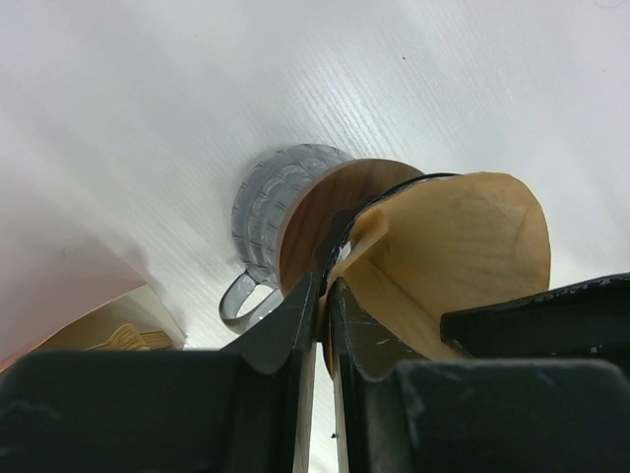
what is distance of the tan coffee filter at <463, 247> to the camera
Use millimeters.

Close to 163 millimeters.

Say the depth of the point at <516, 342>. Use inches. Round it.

I'd estimate 6 inches.

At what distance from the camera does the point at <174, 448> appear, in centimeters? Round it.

That's 3 centimeters.

